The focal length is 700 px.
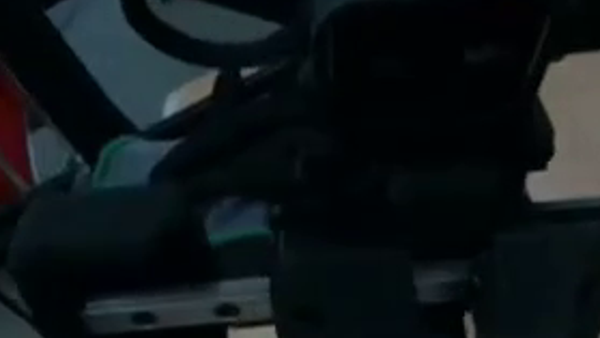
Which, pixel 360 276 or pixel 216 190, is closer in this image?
pixel 360 276

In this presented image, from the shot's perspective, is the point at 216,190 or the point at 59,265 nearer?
the point at 59,265

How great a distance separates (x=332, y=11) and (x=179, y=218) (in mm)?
61

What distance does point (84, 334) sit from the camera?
15.9 cm

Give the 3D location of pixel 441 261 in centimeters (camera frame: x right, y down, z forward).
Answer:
(3.2, 2.1, 15.6)

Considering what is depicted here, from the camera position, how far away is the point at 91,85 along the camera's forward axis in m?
0.530

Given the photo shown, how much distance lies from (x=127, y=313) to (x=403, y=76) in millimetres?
79

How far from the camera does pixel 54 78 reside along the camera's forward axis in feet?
1.690

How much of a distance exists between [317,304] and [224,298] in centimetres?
2.3

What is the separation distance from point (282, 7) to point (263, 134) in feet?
0.780

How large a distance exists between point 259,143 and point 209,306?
0.966 feet

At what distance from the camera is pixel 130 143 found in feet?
1.689

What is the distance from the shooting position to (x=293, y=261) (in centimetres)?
14.8

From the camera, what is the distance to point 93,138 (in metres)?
0.539

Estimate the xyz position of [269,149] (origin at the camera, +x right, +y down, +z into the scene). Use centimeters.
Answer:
(-1.8, -1.1, 44.2)

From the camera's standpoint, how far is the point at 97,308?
0.155 metres

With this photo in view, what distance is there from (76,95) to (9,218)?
157mm

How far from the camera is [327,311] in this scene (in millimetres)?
147

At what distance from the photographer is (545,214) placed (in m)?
0.157

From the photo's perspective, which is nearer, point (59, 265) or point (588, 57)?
point (59, 265)

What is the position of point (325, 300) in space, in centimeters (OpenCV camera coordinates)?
(0.6, 2.8, 14.6)
